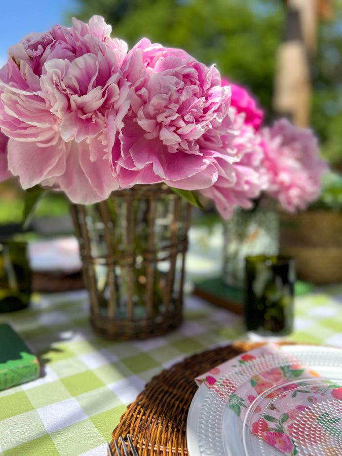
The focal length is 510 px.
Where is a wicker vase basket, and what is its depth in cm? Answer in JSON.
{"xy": [134, 260], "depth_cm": 67.2}
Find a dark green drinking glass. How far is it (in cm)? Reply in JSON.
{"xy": [269, 295], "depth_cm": 70.4}
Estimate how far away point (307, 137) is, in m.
0.79
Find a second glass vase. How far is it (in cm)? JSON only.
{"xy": [249, 239], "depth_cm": 87.6}
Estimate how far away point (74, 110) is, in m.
0.52
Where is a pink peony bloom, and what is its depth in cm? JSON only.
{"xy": [173, 121], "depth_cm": 53.1}
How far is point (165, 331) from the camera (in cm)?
71.8
